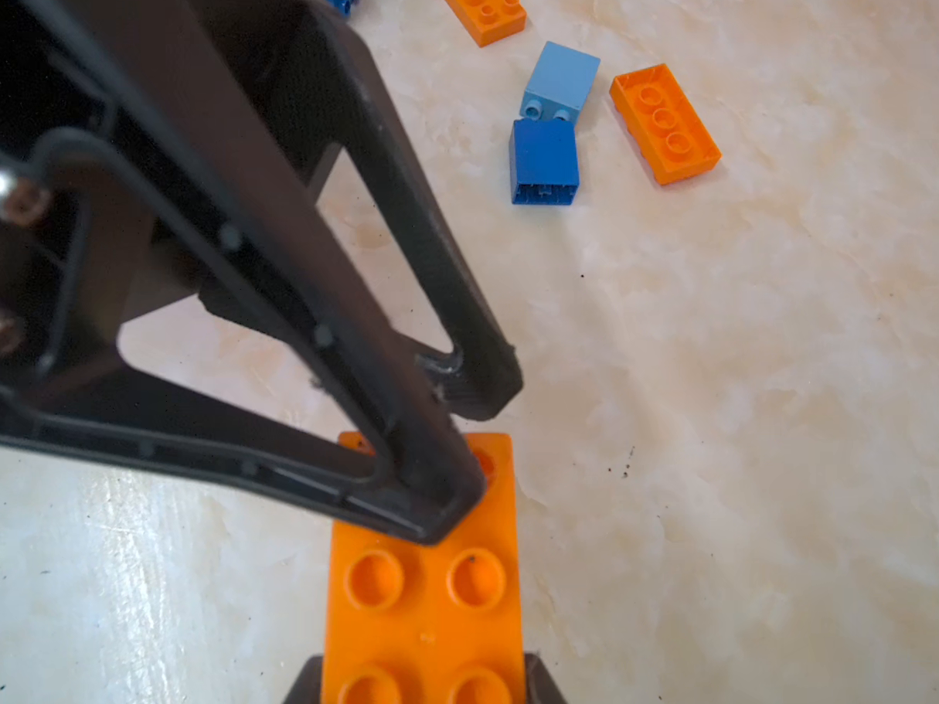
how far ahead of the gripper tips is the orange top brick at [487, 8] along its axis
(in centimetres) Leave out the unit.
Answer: 30.6
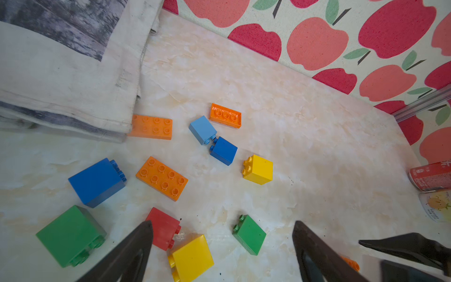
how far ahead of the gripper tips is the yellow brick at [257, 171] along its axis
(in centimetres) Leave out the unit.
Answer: 14.4
